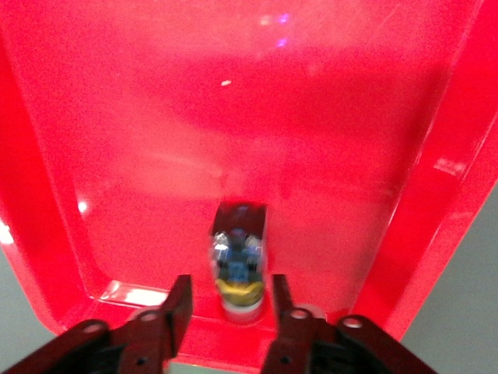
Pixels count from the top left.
<question>Can you tell me the distance from the gripper's fingers to the button?</question>
<answer>2.9 centimeters</answer>
<question>where's the red tray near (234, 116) from the tool tip, lateral vertical and depth</question>
<answer>right by 0.2 centimeters, up by 10.1 centimeters, forward by 0.1 centimeters</answer>
